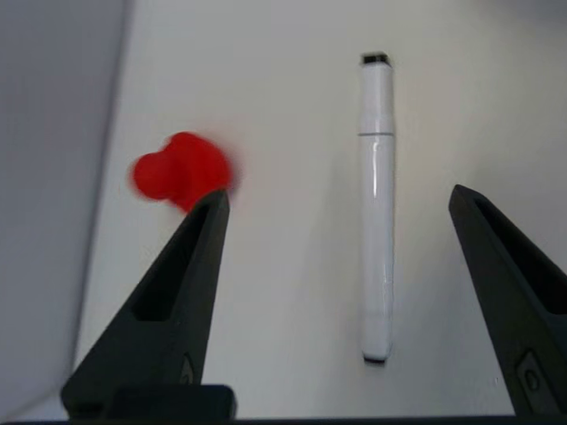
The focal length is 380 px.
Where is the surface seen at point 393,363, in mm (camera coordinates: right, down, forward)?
(62, 85, 208)

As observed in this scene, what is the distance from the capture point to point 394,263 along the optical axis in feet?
0.657

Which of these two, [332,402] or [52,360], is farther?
[52,360]

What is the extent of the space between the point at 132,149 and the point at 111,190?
0.126ft

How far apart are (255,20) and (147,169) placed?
10.4cm

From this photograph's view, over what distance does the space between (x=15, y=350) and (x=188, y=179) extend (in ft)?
0.639

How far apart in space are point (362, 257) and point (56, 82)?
8.22 inches

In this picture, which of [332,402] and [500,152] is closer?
[500,152]

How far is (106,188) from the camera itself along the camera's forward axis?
29.3 cm

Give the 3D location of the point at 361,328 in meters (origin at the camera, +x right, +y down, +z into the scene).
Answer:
(0.045, 0.067, 0.214)

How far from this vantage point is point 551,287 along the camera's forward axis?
0.263 ft

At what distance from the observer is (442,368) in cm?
19.5

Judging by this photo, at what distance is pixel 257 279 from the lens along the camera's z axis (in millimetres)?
243

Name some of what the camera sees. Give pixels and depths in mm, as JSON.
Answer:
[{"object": "black marker", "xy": [377, 206], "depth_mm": 201}]

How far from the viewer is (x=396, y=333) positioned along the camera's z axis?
205 millimetres

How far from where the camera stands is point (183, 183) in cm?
21.8

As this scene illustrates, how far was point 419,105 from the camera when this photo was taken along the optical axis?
0.605 ft

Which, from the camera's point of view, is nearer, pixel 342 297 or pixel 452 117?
pixel 452 117
